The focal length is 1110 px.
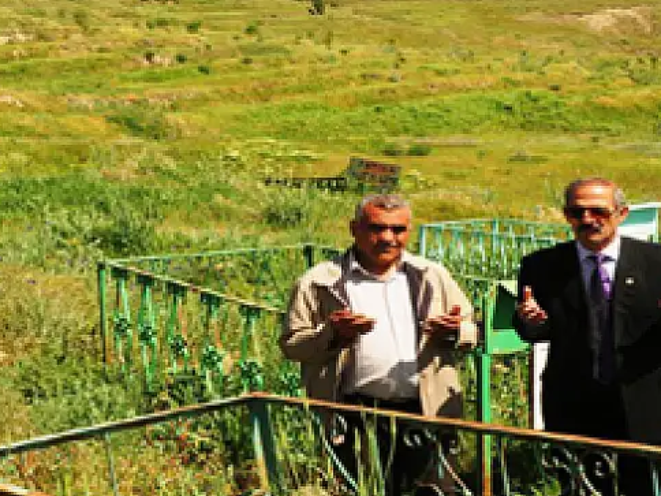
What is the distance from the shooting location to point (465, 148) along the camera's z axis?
3827 centimetres

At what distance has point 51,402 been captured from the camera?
22.0ft

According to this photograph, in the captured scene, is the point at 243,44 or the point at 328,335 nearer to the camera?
the point at 328,335

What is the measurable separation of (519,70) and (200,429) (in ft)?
193

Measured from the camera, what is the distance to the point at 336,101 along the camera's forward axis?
49.1 m

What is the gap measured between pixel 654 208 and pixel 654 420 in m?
5.81

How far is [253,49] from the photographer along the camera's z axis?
6252 centimetres

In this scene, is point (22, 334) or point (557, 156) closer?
point (22, 334)

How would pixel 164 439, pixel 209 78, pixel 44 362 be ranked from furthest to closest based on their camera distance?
pixel 209 78, pixel 44 362, pixel 164 439

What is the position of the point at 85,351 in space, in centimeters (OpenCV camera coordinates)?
(-182, 77, 821)

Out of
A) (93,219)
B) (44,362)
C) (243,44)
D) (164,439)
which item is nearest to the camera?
(164,439)

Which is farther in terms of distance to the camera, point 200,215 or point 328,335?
point 200,215

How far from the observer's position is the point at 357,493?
4.24 metres

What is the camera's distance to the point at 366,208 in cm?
447

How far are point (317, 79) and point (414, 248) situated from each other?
38.5 metres

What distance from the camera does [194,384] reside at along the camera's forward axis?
7.08 m

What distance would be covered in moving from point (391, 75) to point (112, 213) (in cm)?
4187

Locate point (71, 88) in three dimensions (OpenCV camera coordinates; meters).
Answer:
(-11.02, -6.80, 47.19)

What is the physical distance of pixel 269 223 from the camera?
17753 mm

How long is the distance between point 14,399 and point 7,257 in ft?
16.6

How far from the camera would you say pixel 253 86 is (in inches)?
1984

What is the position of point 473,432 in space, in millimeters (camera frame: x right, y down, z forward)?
(459, 592, 3559)

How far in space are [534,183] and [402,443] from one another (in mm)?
24484
